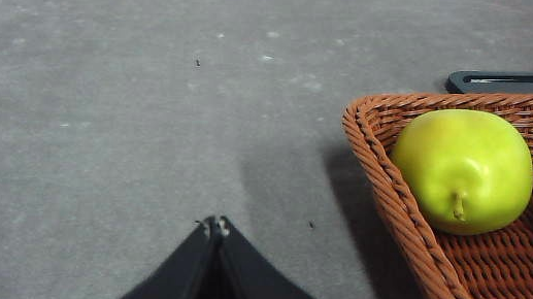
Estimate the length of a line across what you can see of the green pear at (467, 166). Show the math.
Physical size ≈ 7.1 cm
Endpoints: (433, 110), (504, 226)
Apparent size = √((504 − 433)² + (226 − 110)²) = 136 px
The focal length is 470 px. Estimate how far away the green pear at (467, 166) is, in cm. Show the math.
Distance = focal length × physical size / apparent size = 470 × 7.1 / 136 = 24.5 cm
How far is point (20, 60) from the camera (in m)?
0.505
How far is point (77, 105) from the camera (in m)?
0.424
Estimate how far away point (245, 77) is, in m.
0.476
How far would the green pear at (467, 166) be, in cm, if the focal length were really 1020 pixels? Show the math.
Distance = focal length × physical size / apparent size = 1020 × 7.1 / 136 = 53.2 cm
